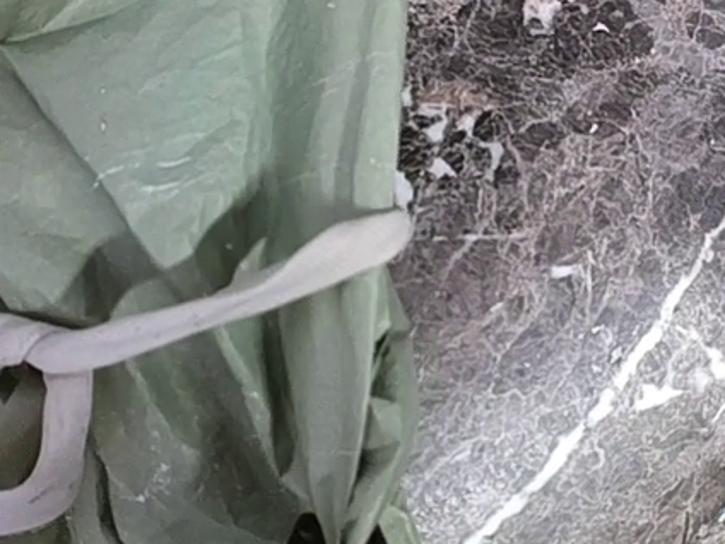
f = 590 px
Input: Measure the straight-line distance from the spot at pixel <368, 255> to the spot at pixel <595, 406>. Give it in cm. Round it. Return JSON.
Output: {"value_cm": 11}
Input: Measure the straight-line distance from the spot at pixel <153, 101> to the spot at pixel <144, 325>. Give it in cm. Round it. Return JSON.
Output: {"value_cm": 4}
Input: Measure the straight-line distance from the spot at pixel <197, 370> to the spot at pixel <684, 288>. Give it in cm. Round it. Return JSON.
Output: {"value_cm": 15}
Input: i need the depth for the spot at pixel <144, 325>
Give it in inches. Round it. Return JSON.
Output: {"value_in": 4}
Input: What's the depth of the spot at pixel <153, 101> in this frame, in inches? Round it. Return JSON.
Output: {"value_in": 4}
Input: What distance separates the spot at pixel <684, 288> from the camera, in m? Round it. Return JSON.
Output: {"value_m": 0.18}
